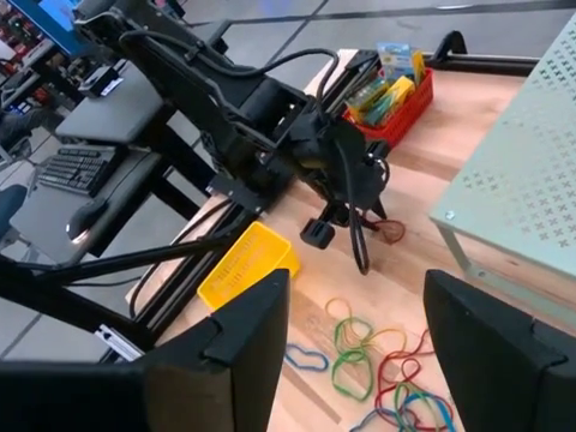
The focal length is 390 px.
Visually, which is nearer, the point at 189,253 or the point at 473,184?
the point at 473,184

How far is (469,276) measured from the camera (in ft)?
1.54

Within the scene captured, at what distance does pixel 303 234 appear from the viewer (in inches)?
21.78

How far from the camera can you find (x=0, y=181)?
3599 millimetres

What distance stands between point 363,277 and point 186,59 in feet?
1.20

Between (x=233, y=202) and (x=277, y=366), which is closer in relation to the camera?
(x=277, y=366)

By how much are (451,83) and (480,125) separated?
5.14 inches

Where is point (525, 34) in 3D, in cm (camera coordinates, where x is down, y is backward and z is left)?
(-94.0, -190.5, -122.5)

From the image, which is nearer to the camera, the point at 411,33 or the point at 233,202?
the point at 233,202

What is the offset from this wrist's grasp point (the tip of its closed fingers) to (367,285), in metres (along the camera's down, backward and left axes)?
(0.079, -0.439, -0.094)

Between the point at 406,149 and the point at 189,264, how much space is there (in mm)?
456

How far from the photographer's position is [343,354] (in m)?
0.51

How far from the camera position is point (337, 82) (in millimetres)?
858

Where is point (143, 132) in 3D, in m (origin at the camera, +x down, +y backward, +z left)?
(-0.208, -1.005, 0.358)

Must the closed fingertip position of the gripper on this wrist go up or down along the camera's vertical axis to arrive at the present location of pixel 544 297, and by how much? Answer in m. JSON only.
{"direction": "down", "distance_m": 0.071}

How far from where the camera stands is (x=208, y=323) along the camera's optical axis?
74 mm

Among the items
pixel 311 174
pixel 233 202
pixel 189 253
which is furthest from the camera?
pixel 233 202

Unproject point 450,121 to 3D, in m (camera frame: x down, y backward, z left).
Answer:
(-0.158, -0.631, -0.273)

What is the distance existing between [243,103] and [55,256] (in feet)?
2.58

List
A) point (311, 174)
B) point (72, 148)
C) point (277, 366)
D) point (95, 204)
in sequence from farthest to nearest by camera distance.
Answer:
point (72, 148) > point (95, 204) > point (311, 174) > point (277, 366)

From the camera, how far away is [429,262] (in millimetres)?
512

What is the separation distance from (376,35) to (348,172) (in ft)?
8.54

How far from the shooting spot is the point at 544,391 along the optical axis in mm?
54

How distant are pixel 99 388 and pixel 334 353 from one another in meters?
0.51

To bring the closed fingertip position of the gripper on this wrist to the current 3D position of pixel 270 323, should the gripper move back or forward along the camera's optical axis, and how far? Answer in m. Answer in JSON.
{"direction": "back", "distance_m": 0.025}

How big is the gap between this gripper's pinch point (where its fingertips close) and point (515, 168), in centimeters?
33.4

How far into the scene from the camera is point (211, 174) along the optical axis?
1.15 metres
